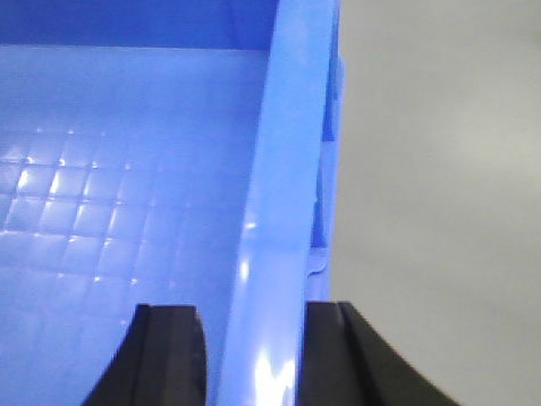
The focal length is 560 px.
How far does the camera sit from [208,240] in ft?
0.981

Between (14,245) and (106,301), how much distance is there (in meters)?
0.065

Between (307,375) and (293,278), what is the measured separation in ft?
0.101

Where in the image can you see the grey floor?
(464,160)

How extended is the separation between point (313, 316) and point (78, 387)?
199 millimetres

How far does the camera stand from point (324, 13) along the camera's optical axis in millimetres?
168

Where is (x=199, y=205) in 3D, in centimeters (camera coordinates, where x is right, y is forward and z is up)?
(-4.0, 31.5, -0.2)

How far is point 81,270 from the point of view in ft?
0.936

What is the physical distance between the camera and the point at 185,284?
27.2 cm

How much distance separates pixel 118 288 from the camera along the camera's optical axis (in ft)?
0.907

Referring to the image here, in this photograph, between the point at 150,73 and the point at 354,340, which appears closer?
the point at 354,340

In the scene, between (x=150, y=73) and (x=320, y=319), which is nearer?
(x=320, y=319)

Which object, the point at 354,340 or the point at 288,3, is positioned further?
the point at 288,3

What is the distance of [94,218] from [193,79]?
0.102 m

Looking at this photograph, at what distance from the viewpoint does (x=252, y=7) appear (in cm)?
33.1

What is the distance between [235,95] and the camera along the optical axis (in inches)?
13.61

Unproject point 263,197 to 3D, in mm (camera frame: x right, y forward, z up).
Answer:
(-2, 145, 1)

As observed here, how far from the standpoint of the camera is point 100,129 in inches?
12.96
